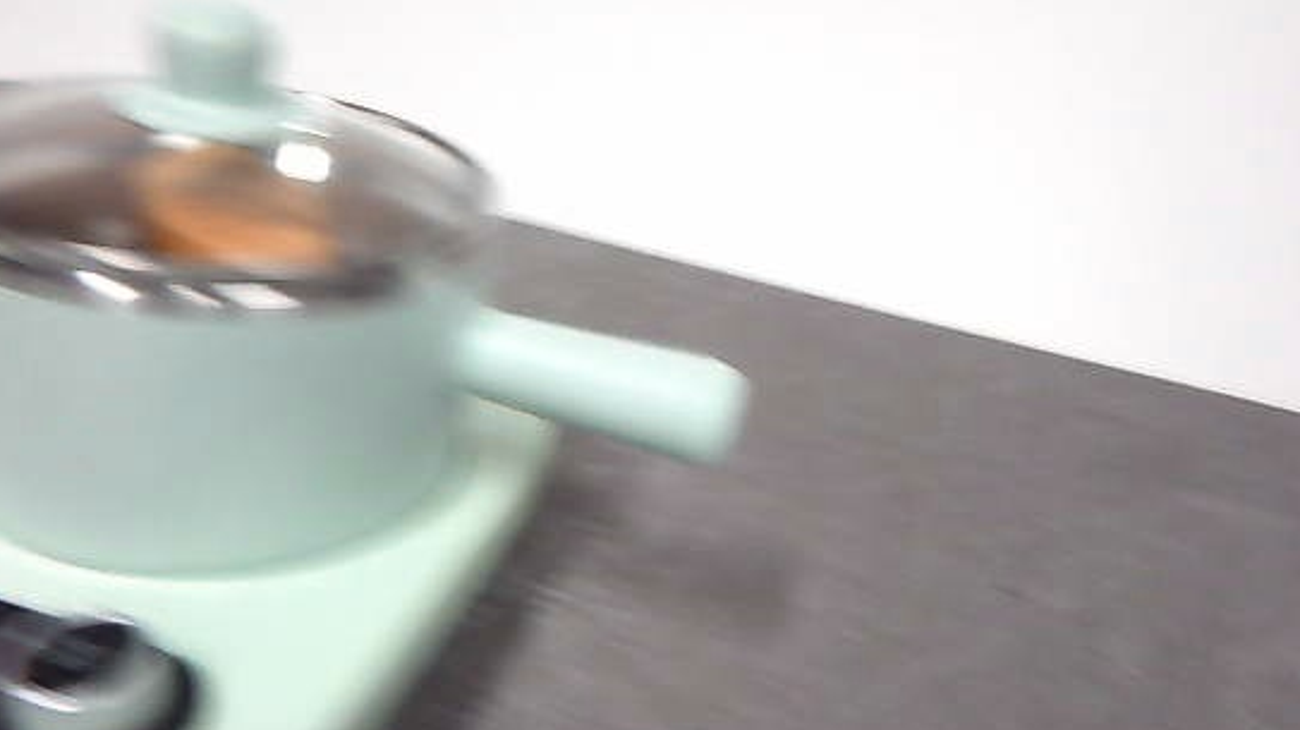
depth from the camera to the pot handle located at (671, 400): 31cm.
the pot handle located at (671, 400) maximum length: 8cm.
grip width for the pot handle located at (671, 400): 3cm.
